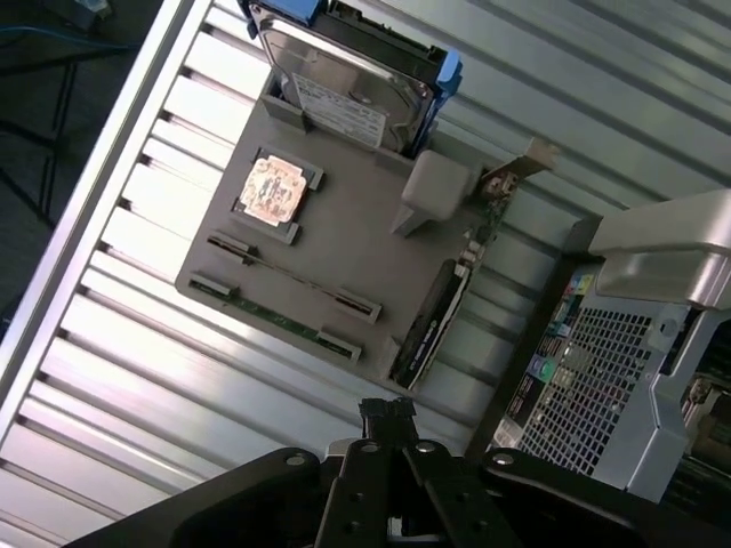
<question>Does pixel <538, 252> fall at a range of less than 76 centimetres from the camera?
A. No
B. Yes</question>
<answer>B</answer>
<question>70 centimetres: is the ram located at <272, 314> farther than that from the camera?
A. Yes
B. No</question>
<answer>B</answer>
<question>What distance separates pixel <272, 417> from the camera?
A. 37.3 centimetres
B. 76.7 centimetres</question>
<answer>A</answer>
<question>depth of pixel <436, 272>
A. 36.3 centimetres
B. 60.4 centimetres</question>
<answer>A</answer>
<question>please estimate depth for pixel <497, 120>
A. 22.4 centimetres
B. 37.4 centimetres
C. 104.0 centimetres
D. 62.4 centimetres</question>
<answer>B</answer>
